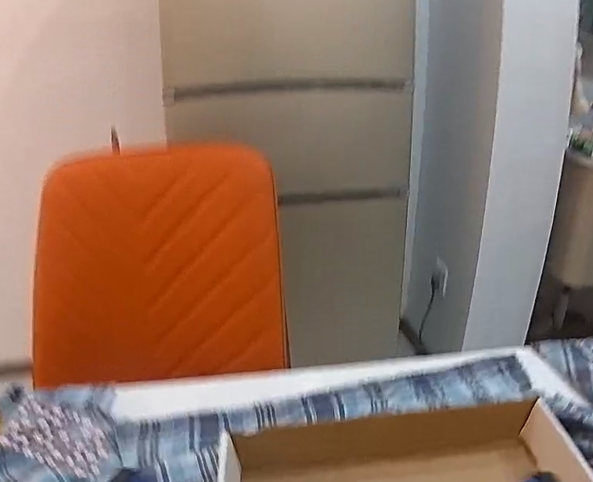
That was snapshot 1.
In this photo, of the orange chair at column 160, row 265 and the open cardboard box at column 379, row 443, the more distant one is the orange chair.
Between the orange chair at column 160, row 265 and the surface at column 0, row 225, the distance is 116.7 centimetres.
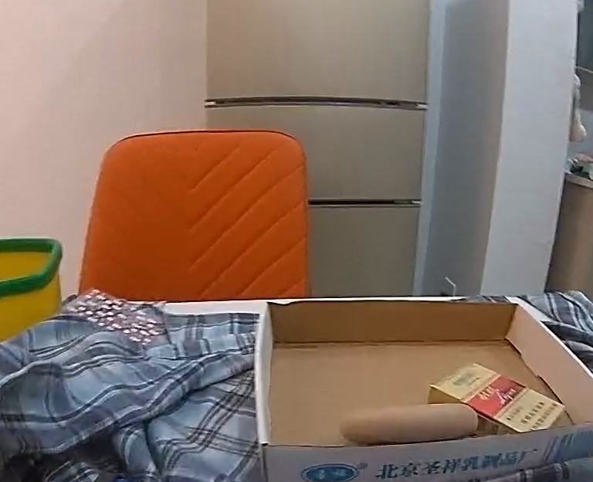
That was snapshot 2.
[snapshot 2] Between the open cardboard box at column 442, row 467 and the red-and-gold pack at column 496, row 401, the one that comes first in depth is the open cardboard box.
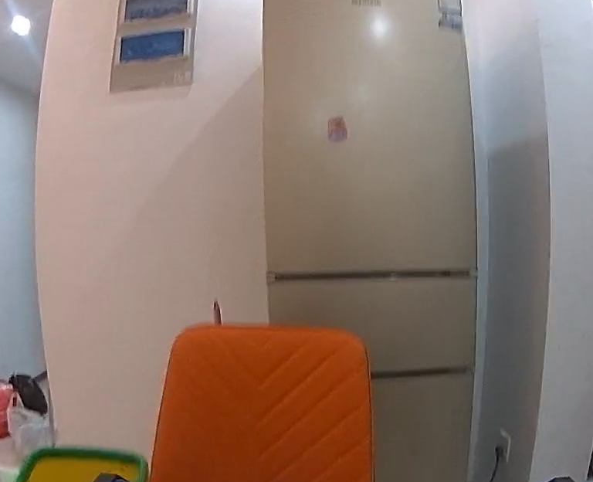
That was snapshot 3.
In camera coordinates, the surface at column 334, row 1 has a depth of 111.4 centimetres.
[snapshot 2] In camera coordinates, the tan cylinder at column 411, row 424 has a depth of 23.5 centimetres.
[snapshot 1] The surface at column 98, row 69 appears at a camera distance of 129.7 centimetres.
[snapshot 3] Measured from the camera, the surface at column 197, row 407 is 73.4 centimetres away.
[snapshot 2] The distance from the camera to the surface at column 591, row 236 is 128.7 centimetres.
